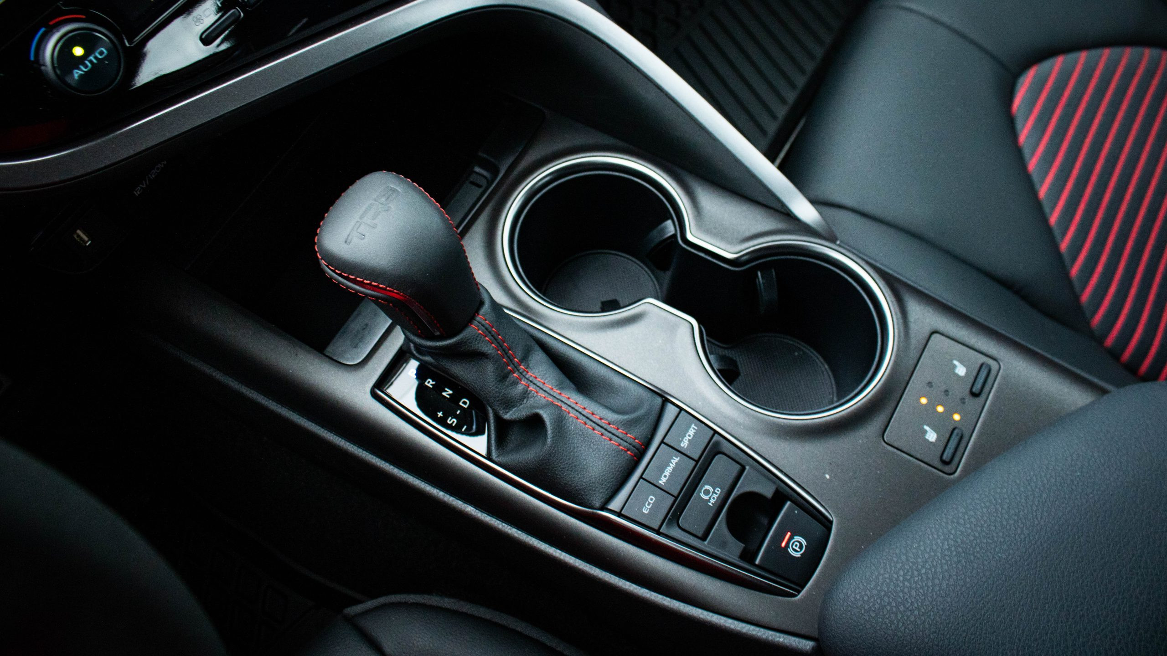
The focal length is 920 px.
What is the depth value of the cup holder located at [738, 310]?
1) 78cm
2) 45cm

2

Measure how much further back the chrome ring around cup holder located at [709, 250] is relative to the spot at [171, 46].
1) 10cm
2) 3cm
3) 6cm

1

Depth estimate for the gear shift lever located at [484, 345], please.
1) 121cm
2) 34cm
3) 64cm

2

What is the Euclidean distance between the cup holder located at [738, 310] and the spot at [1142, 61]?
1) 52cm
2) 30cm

2

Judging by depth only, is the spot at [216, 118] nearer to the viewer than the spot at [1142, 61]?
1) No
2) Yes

2

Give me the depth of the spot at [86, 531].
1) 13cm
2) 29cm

2

